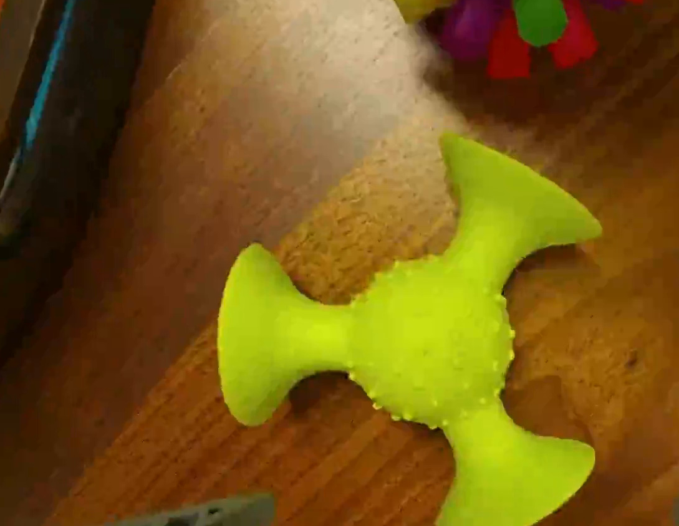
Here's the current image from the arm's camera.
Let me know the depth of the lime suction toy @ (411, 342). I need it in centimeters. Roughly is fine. About 16cm.
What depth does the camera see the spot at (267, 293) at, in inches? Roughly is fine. About 7in.
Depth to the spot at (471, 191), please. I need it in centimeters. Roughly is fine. About 16cm.
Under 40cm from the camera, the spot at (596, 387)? Yes.
